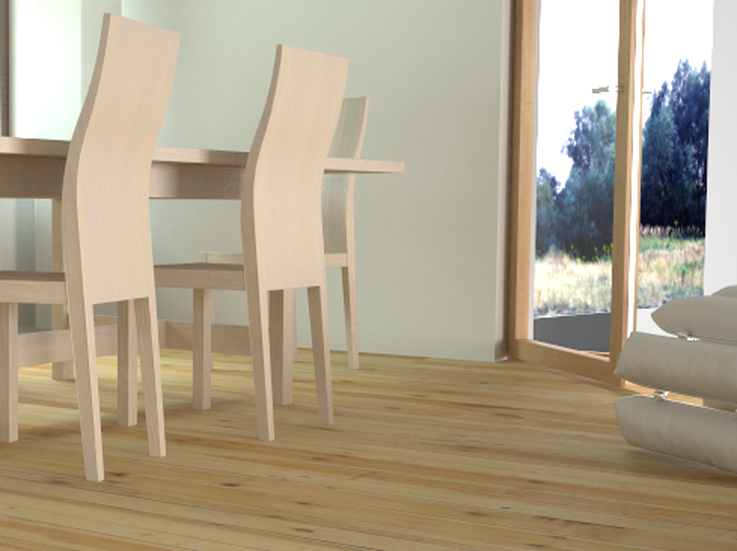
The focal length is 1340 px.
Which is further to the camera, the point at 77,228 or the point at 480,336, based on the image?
the point at 480,336

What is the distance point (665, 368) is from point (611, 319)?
139 centimetres

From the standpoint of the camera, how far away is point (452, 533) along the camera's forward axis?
98.8 inches

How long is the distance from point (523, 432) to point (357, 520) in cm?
117

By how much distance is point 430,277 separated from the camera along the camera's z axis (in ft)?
18.0

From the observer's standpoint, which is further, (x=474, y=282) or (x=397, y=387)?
(x=474, y=282)

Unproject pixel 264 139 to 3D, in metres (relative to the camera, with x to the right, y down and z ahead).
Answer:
(-0.27, -0.35, 3.41)

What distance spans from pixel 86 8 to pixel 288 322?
2.35 metres

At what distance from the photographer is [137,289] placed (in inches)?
122

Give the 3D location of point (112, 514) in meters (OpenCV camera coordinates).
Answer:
(-0.50, 0.47, 2.58)

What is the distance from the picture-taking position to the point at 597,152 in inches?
187

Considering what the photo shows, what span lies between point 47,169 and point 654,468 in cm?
160

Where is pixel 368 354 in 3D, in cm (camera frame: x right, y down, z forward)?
(0, 33, 555)

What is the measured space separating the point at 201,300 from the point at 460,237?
1729 millimetres

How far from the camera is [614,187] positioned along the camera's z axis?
464 centimetres

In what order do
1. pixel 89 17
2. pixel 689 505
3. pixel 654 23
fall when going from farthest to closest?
pixel 654 23 > pixel 89 17 > pixel 689 505

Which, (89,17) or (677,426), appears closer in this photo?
(677,426)

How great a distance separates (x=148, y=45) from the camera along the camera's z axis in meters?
3.00

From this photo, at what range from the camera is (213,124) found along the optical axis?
5.94 metres

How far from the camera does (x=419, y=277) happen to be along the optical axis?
217 inches

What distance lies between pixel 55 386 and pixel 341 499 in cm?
189

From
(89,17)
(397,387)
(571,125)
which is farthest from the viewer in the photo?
(89,17)

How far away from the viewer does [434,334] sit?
5.48m
